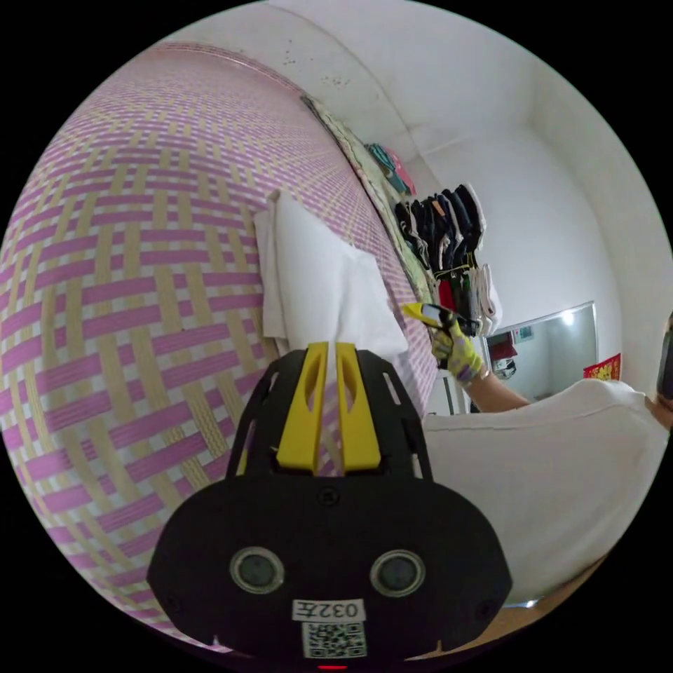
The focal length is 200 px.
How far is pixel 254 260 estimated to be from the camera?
189 mm

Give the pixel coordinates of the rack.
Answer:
[445, 238]

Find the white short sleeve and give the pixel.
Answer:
(319, 294)

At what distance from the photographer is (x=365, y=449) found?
65 millimetres

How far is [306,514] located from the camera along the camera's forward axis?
0.135 feet

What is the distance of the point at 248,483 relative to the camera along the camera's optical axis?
4.8 centimetres

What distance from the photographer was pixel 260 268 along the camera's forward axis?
19.3 cm

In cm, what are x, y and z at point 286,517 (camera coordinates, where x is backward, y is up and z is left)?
(-4.0, -4.8, 1.4)

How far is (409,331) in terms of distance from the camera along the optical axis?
60.2cm

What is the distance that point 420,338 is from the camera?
0.689m

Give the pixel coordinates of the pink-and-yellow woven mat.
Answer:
(140, 294)

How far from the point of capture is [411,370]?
0.521 metres

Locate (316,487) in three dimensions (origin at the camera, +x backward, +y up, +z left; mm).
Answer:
(-48, -42, 7)

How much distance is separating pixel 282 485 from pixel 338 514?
1.8cm
